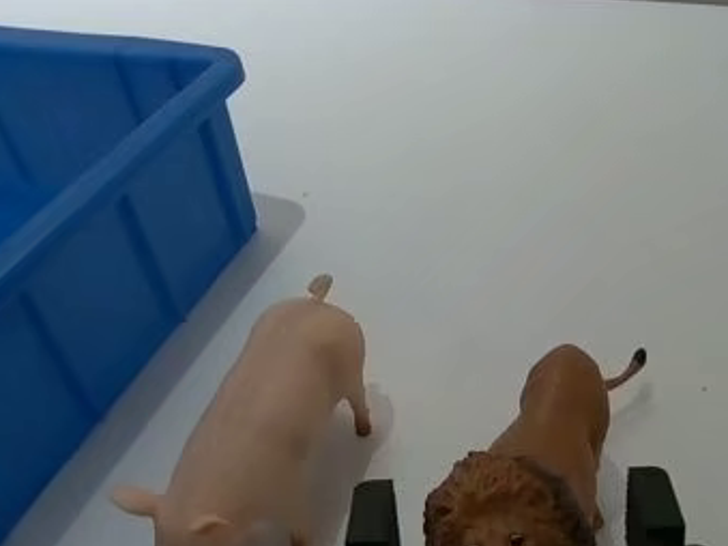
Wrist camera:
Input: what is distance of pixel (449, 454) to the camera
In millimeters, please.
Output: 252 millimeters
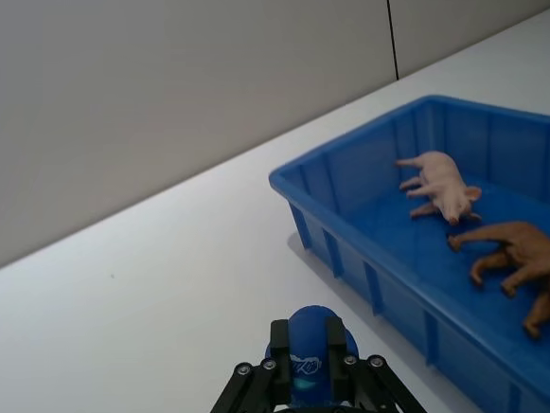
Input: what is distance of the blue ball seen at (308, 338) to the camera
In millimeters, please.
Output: 163 millimeters
